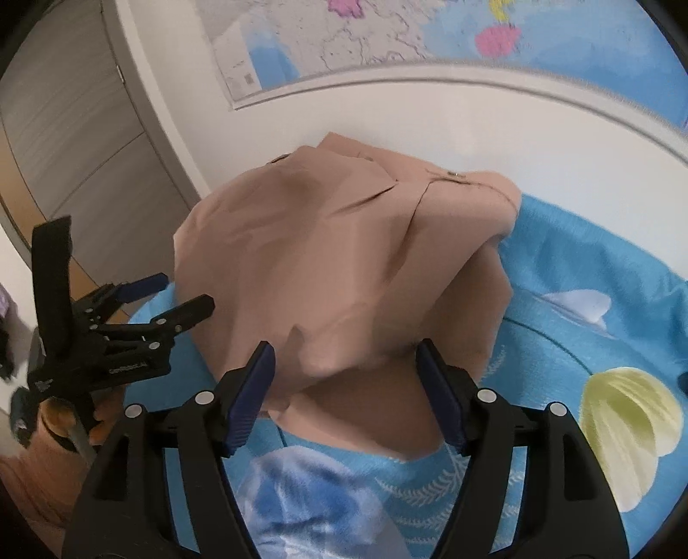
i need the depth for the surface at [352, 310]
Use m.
0.117 metres.
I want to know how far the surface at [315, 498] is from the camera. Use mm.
114 millimetres.
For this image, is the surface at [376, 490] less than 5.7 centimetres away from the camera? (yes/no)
No.
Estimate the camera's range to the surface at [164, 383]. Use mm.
191 millimetres.
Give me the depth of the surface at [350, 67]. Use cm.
20.1 centimetres.
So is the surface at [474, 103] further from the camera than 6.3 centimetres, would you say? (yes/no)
Yes.
